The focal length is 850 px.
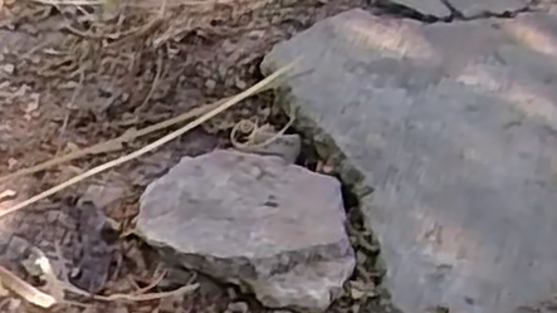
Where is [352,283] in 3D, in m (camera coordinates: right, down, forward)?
(0.067, 0.114, 0.763)

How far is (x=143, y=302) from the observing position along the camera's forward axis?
0.747m

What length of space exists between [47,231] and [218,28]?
1.225ft

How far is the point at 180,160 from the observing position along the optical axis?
35.96 inches

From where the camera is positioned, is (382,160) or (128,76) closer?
(382,160)

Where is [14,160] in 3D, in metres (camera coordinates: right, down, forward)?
(-0.297, 0.004, 0.946)

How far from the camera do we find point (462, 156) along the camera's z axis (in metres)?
0.921

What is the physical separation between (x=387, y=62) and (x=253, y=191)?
0.279 metres

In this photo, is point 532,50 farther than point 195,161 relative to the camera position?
Yes

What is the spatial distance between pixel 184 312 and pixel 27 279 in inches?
6.24

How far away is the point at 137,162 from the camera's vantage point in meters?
0.913

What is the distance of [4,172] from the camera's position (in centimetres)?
92.2

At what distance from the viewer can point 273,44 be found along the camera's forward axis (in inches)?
41.30

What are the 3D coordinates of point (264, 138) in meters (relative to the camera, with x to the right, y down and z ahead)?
(-0.015, -0.019, 0.936)

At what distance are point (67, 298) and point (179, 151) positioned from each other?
0.239 metres

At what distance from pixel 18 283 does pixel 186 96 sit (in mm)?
322

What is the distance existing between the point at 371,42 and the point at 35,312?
1.758 feet

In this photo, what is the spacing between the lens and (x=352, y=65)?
101.1cm

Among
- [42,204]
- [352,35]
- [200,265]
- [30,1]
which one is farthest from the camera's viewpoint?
[30,1]

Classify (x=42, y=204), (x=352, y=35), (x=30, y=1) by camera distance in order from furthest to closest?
(x=30, y=1)
(x=352, y=35)
(x=42, y=204)

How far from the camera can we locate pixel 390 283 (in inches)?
30.29

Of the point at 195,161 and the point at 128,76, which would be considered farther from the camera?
the point at 128,76

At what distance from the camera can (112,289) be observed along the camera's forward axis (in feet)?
2.498
